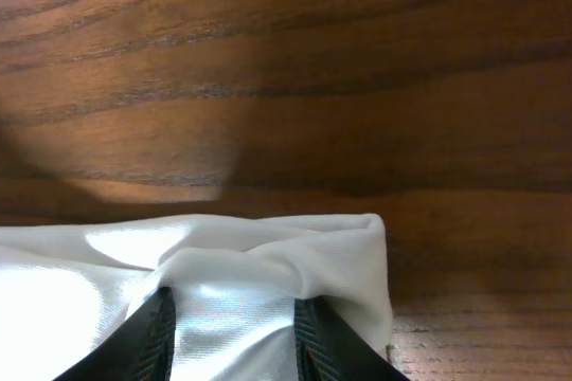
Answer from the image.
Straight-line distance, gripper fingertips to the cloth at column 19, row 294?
~7.5 centimetres

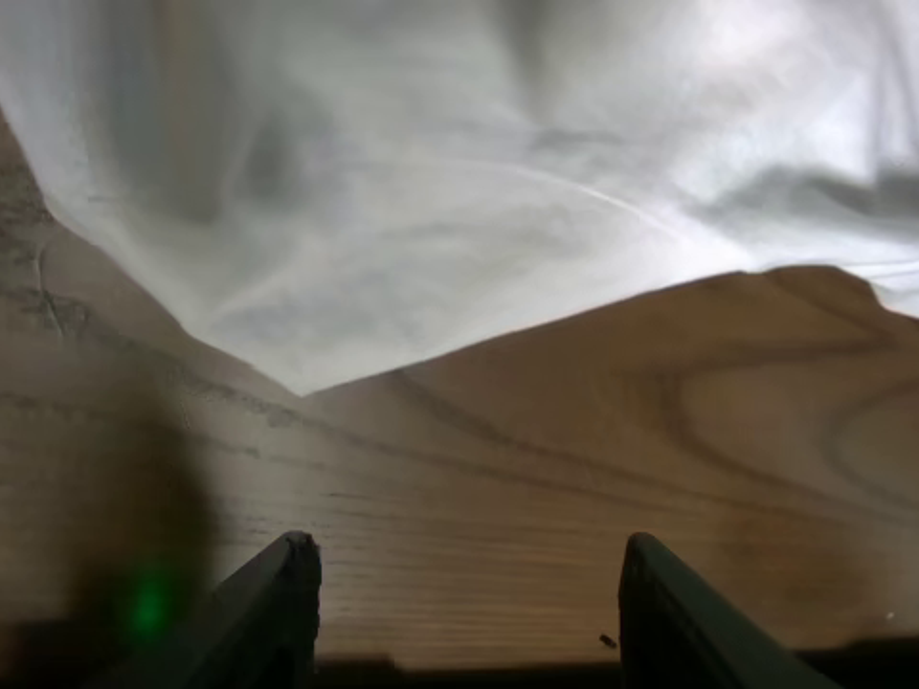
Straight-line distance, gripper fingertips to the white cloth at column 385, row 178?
~8.7 centimetres

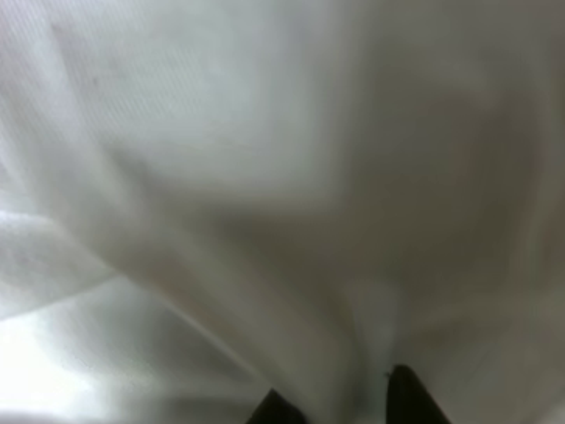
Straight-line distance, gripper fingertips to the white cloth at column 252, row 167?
~4.8 centimetres

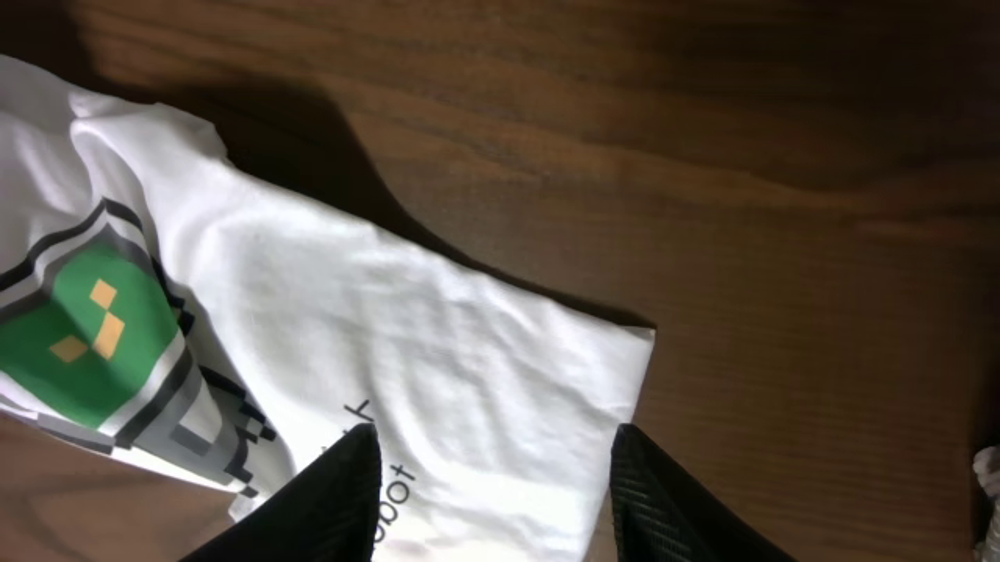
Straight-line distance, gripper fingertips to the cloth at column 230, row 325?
~18.4 centimetres

